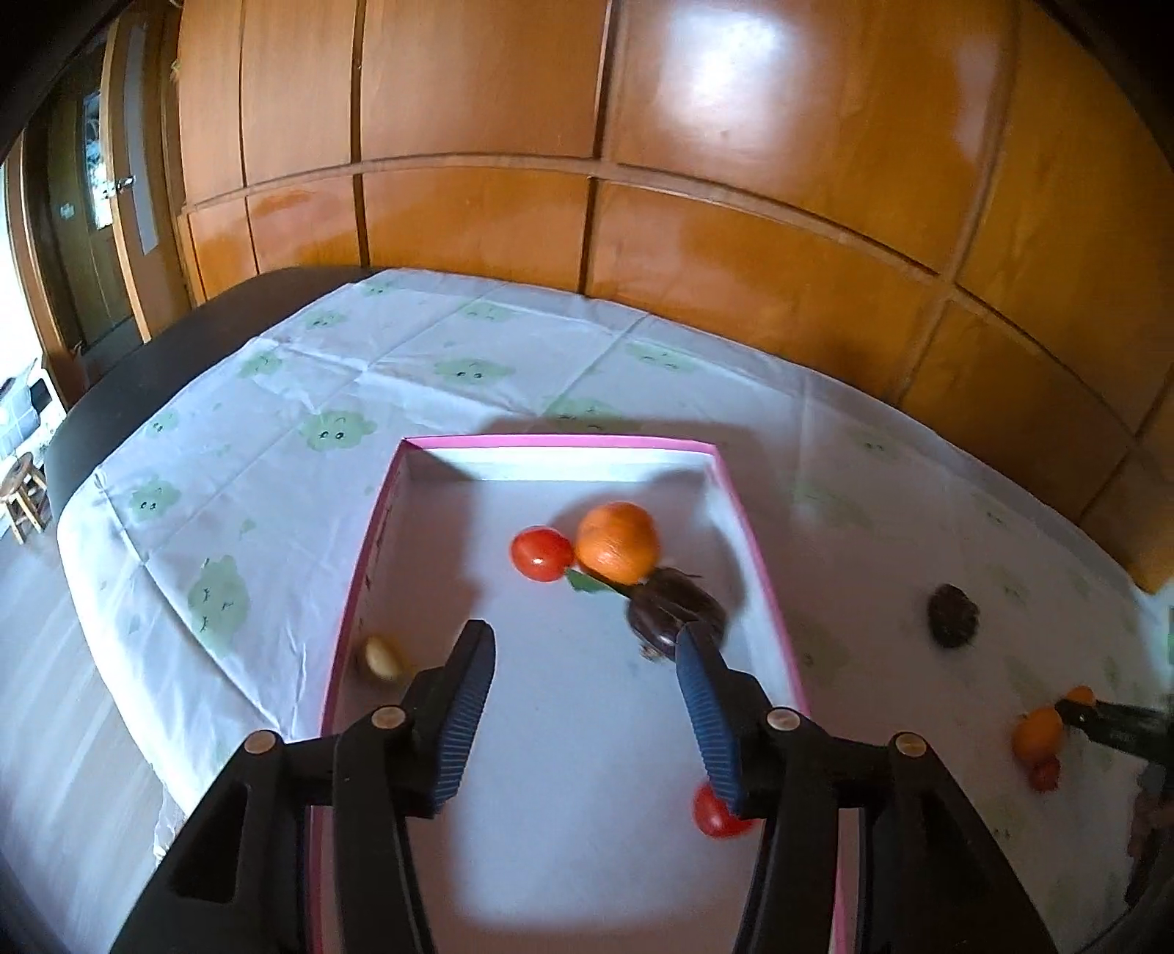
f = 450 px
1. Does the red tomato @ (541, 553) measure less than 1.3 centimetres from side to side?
No
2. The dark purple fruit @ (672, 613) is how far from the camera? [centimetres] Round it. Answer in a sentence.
The dark purple fruit @ (672, 613) has a depth from the camera of 18 centimetres.
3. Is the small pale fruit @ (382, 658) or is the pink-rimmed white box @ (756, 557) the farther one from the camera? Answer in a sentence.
Ranking the small pale fruit @ (382, 658) and the pink-rimmed white box @ (756, 557) by depth, the farther comes out as the pink-rimmed white box.
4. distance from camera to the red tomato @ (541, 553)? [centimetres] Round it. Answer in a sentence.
The red tomato @ (541, 553) is at a depth of 21 centimetres.
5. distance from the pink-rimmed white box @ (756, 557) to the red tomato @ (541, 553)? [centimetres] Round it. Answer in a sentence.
Taking depth into account, the pink-rimmed white box @ (756, 557) and the red tomato @ (541, 553) are 10 centimetres apart.
